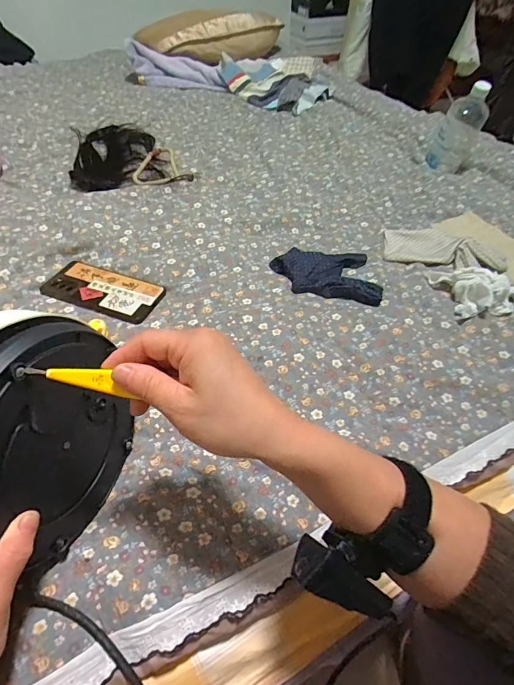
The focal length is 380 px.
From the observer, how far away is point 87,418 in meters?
0.34

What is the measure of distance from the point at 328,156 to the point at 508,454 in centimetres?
70.5

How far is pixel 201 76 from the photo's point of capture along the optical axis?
1118 mm

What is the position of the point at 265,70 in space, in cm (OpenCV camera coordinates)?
(2.8, -84.9, 119.4)

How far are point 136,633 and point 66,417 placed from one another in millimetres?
186

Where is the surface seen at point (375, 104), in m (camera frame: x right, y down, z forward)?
(0.315, -0.632, 1.017)

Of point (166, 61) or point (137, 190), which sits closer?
point (137, 190)

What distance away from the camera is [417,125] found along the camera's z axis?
91.5cm

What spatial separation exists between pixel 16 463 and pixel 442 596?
0.994 feet

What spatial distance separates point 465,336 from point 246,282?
0.31 meters

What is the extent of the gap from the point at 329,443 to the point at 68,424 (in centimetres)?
21.4

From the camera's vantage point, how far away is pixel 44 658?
0.964 feet

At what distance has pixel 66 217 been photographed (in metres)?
0.64

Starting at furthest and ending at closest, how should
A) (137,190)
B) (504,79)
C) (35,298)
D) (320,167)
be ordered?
(504,79) → (320,167) → (137,190) → (35,298)

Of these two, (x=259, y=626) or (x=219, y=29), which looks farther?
(x=219, y=29)

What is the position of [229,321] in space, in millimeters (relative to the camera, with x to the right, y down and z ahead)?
(-35, -27, 495)

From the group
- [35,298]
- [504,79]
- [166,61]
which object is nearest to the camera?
[35,298]

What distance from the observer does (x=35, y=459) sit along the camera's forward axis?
11.13 inches

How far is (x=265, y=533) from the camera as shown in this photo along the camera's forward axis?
1.203 ft

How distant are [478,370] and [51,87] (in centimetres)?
132.4

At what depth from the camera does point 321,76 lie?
1.18 meters

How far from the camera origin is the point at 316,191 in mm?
749

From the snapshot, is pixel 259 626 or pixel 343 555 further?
pixel 259 626
